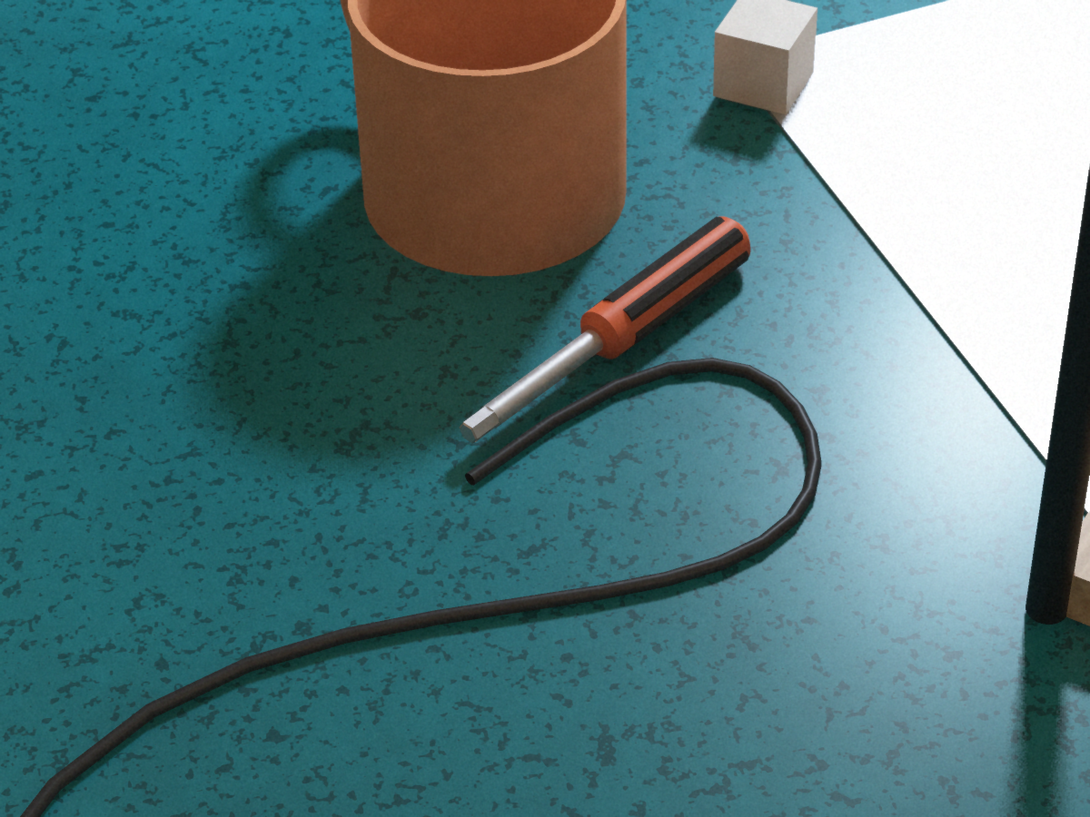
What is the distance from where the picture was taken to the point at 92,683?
0.777 metres

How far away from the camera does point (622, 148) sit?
0.910 meters

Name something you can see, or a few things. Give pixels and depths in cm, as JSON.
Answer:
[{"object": "cube", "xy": [765, 53], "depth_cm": 94.8}]

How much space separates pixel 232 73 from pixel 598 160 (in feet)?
0.547

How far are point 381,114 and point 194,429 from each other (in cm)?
11.8

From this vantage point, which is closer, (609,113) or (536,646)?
(536,646)

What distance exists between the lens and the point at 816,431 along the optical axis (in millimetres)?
842

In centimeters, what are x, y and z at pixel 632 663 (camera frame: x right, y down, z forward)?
(2.5, 7.2, 77.8)

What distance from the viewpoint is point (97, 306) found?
896 millimetres

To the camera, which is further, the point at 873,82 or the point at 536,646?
the point at 873,82

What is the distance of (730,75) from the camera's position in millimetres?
961

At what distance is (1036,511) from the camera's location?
32.25 inches

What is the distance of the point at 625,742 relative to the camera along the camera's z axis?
29.80 inches

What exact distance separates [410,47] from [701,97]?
0.109 metres

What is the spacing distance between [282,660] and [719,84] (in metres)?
0.295

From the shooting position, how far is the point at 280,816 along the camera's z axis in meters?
0.740

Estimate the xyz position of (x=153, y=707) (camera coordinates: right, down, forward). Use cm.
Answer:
(-10.9, 8.3, 76.4)
